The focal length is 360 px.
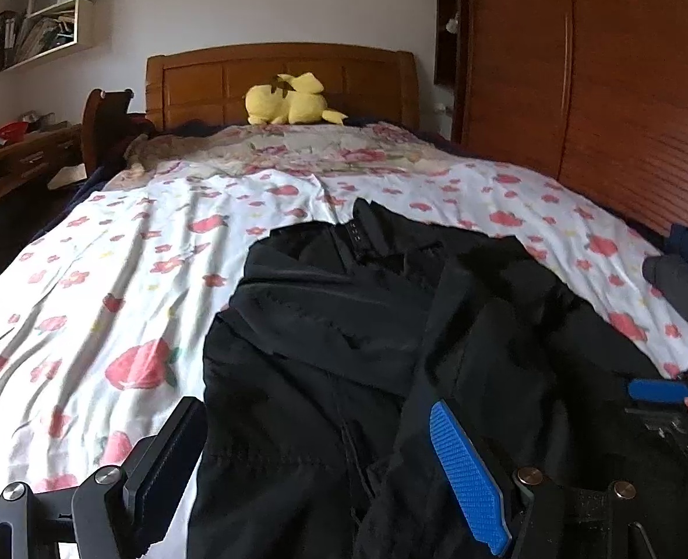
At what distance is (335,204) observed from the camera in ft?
1.704

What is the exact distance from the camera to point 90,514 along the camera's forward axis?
0.152ft

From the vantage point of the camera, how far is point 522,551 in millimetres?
45

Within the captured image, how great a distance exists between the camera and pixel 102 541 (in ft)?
0.134
